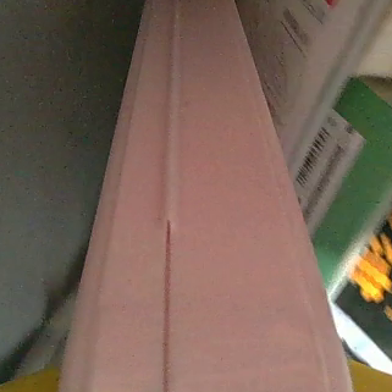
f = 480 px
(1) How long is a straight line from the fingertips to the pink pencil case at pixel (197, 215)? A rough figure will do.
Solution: 4 cm
